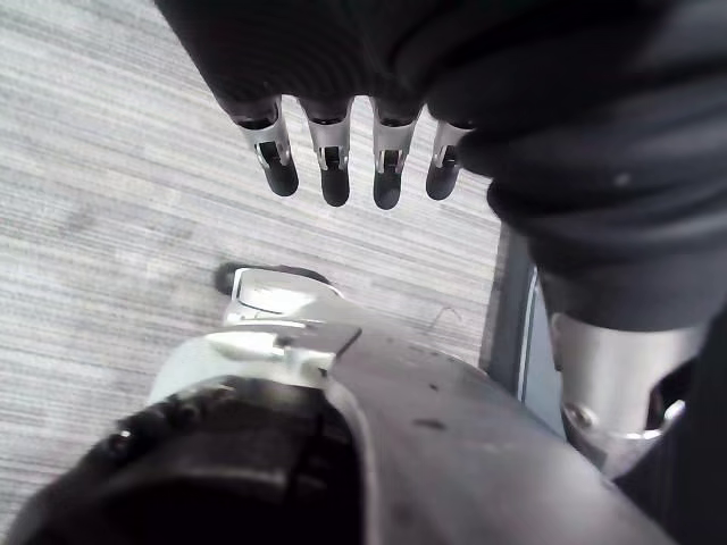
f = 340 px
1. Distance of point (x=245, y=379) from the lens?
The depth is 10.3cm.
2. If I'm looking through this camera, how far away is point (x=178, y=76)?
52.7cm or so.
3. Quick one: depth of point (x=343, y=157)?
It's 16.6cm away.
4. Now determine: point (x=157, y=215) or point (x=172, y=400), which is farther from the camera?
Point (x=157, y=215) is deeper.
